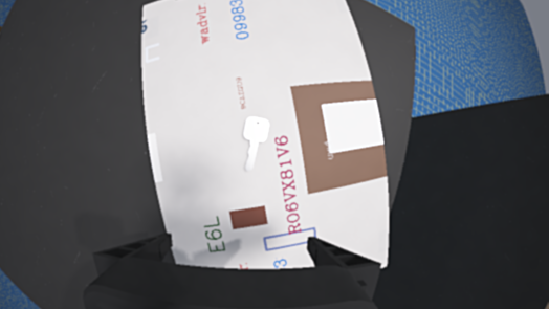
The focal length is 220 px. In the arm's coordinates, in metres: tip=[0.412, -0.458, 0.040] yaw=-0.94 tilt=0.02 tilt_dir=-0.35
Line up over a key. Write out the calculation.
Key: pixel (255, 136)
Going straight down, the gripper lands at: (241, 213)
Error right in the image ≈ 0.014 m
Error up in the image ≈ 0.083 m
Image right, in the arm's axes = (cos(yaw), sin(yaw)) = (cos(-0.94), sin(-0.94)) = (0.590, -0.808)
Image up, in the arm's axes = (-sin(yaw), cos(yaw)) = (0.808, 0.590)
Move = error right × image right + error up × image up = 0.014 × (0.590, -0.808) + 0.083 × (0.808, 0.590) = (0.075, 0.038) m
Target = tip + move = (0.412, -0.458) + (0.075, 0.038) = (0.487, -0.420) m
Distance to move = √(0.075² + 0.038²) = 0.084 m
Lined up before moving (within 0.02 m)? 0.084 ≥ 0.02, so no
